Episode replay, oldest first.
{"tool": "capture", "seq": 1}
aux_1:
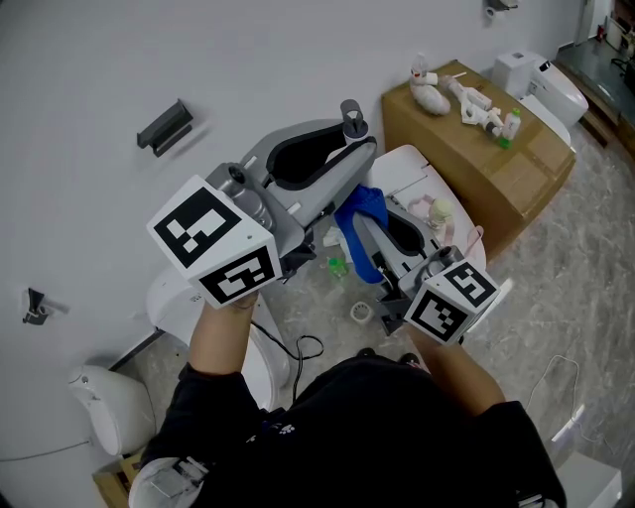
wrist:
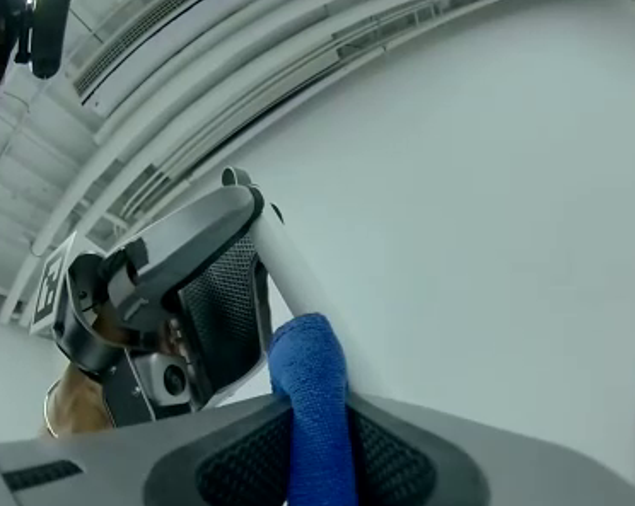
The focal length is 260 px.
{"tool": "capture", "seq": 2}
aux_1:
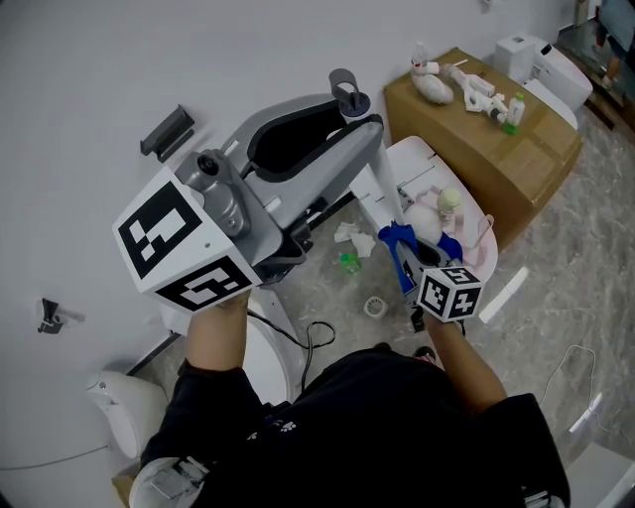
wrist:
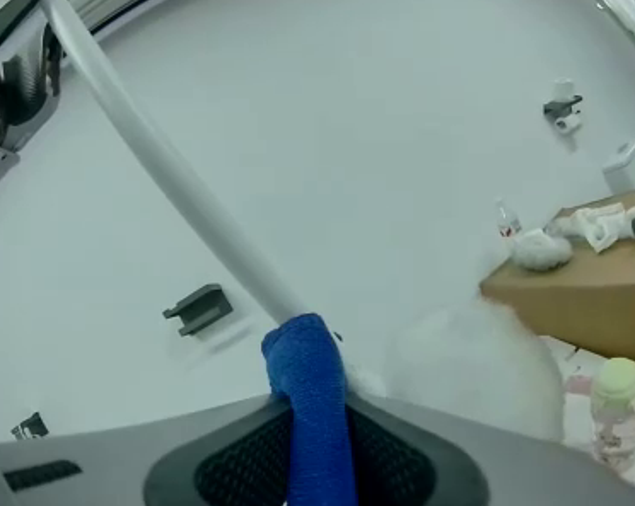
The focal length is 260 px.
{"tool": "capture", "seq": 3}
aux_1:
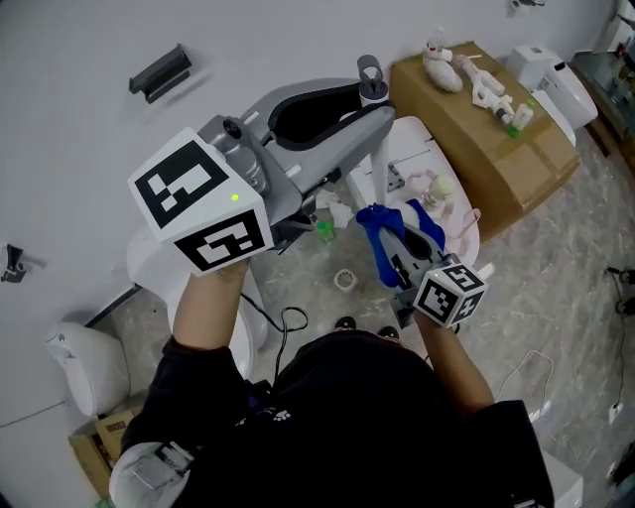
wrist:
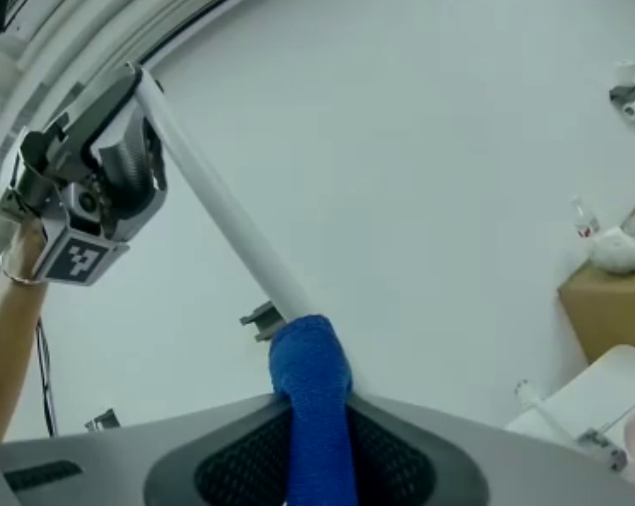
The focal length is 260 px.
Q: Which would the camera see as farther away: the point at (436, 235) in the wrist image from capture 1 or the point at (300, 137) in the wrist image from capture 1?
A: The point at (300, 137) in the wrist image from capture 1.
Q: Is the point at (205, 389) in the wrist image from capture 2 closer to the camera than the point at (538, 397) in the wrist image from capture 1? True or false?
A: False.
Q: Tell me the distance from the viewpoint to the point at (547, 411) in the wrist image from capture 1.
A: 18.8 in.
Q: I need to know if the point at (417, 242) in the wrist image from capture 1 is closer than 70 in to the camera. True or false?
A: True.
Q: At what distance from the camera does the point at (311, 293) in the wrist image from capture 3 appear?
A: 32.4 in.
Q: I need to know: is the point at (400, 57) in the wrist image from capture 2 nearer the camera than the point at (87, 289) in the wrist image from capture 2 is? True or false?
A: False.
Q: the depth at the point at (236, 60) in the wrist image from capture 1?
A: 44.7 in.
